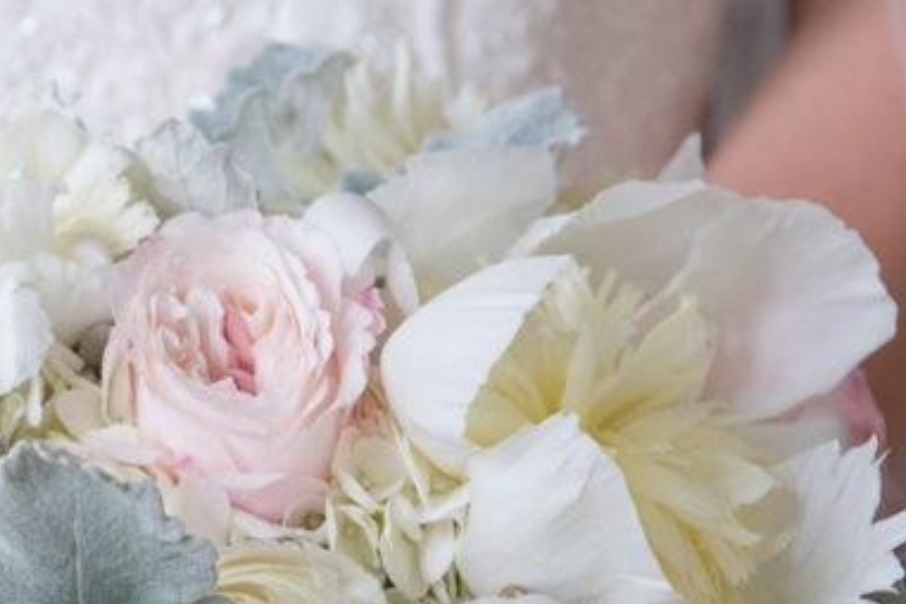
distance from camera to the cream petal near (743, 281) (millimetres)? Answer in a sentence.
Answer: It's about 712 millimetres away.
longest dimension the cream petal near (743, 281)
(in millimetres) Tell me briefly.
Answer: Around 62 millimetres long.
